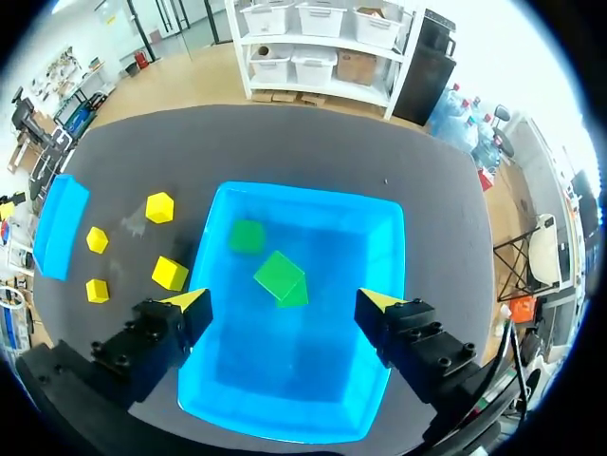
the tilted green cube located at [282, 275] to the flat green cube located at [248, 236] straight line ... 7.4 centimetres.
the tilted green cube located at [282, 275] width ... 3.0 centimetres.
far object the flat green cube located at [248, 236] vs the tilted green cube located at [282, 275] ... The flat green cube.
